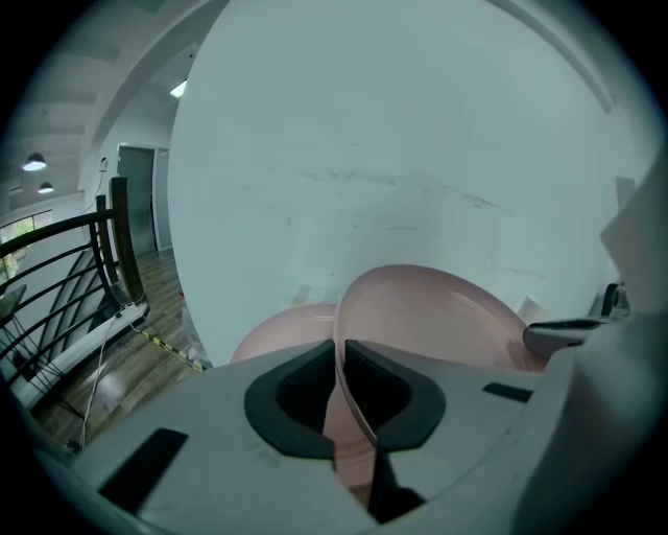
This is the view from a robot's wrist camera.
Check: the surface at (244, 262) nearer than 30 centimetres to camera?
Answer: No.
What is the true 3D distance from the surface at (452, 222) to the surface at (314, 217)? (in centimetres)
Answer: 32.3 centimetres.
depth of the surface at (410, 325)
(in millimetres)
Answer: 156 millimetres.
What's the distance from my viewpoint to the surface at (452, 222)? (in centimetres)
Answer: 31.2 centimetres.
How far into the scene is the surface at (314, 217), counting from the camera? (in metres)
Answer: 0.355 metres.
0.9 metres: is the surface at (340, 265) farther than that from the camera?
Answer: No.
